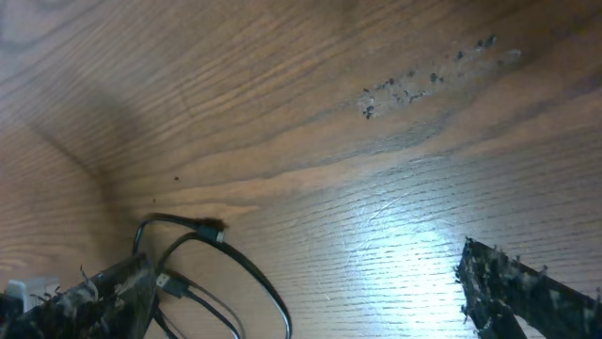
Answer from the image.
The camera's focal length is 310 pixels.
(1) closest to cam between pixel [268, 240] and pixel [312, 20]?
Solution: pixel [312, 20]
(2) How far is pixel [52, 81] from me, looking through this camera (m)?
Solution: approximately 0.306 m
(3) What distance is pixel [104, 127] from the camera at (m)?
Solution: approximately 0.290 m
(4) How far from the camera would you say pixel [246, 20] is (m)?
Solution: approximately 0.198 m
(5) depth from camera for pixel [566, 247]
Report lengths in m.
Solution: approximately 0.156 m
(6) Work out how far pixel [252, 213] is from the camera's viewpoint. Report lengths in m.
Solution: approximately 0.240 m
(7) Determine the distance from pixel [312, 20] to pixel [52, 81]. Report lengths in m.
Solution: approximately 0.287 m
